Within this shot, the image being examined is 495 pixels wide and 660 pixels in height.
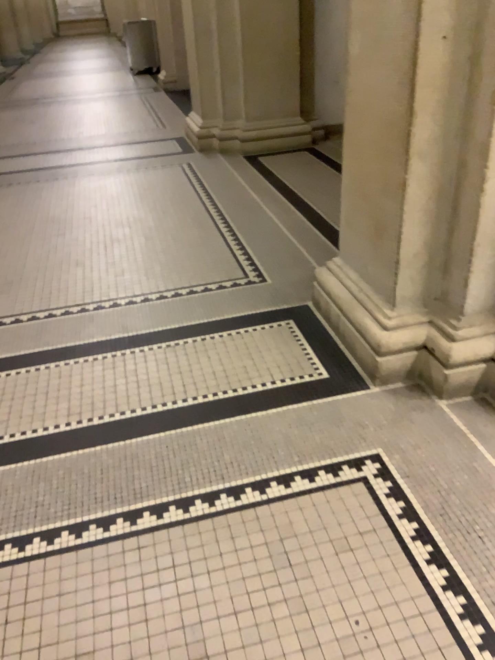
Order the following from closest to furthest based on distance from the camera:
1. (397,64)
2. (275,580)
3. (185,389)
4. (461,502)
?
(275,580), (461,502), (397,64), (185,389)

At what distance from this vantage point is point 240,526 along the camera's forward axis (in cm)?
161

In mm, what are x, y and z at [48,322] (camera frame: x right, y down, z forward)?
(-974, -3, 2729)

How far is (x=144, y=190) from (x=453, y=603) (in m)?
3.82

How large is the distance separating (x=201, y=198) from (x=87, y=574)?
3179mm

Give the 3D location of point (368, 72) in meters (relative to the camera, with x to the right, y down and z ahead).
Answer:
(0.43, -0.88, 1.94)

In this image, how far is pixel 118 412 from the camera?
6.85ft

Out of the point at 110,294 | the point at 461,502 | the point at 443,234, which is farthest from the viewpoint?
the point at 110,294

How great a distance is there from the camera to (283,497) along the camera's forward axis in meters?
1.69

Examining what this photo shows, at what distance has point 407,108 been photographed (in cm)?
178

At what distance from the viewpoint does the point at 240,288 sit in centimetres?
292

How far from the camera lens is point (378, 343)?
82.3 inches

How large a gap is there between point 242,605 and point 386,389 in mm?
1023

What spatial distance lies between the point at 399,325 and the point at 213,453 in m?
0.84

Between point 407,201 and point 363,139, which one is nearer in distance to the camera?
point 407,201

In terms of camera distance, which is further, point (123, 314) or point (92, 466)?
point (123, 314)

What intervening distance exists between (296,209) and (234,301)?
1.38 m

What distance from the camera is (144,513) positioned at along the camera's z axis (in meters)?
1.67

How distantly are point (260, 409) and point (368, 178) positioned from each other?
958 millimetres

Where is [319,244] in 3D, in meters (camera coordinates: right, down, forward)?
(0.44, -0.47, 3.36)

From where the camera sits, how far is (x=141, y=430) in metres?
2.00

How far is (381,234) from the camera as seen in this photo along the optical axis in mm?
2100

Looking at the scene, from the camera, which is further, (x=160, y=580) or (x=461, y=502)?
(x=461, y=502)
